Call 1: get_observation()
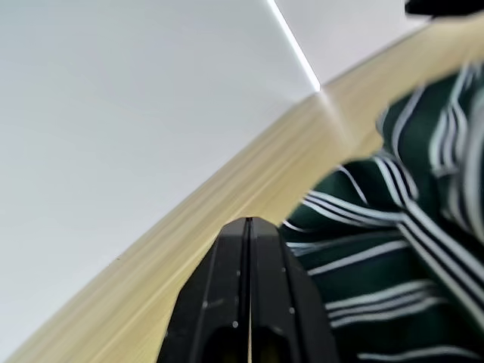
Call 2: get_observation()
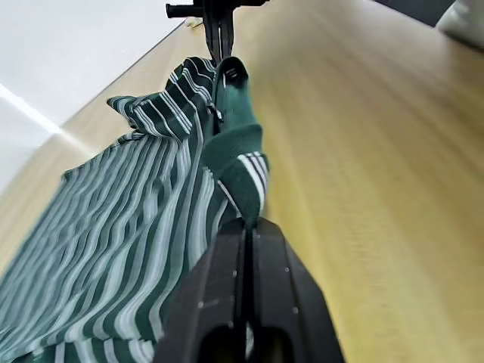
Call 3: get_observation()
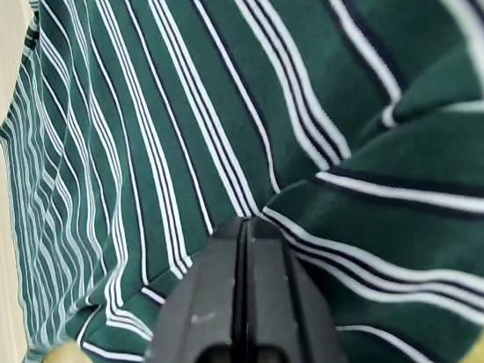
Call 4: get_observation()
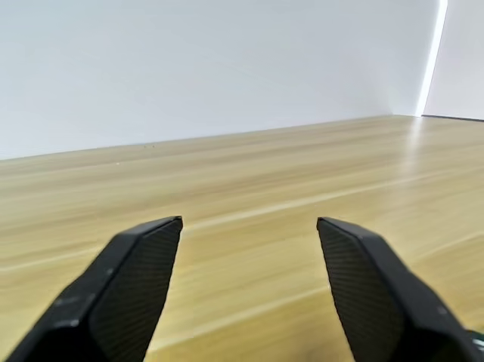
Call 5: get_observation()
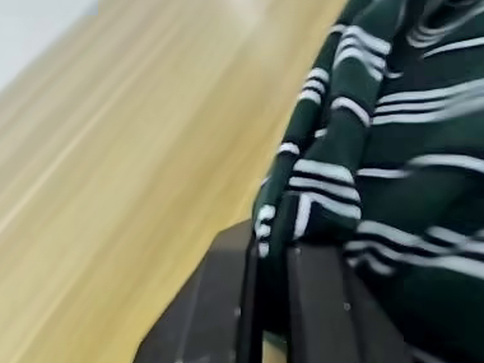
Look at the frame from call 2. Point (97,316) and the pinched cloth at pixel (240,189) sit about 15 cm from each other.
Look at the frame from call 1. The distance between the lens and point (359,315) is 12 cm.
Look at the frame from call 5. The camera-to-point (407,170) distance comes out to 9 cm.
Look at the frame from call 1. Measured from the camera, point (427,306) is 11 cm away.
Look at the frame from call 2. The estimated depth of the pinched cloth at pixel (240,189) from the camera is 10 cm.
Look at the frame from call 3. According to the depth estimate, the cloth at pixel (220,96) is 10 cm from the camera.
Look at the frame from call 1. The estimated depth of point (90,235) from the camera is 56 cm.
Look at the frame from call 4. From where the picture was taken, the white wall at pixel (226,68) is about 53 cm away.
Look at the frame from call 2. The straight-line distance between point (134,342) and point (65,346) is 6 cm.
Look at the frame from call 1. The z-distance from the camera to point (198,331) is 5 cm.
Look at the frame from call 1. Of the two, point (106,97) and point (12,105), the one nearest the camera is point (12,105).
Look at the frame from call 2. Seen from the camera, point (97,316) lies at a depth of 16 cm.
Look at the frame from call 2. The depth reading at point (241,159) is 10 cm.
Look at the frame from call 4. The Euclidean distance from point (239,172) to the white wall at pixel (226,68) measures 31 cm.
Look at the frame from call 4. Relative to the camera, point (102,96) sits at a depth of 48 cm.
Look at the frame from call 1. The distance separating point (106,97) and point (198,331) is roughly 68 cm.
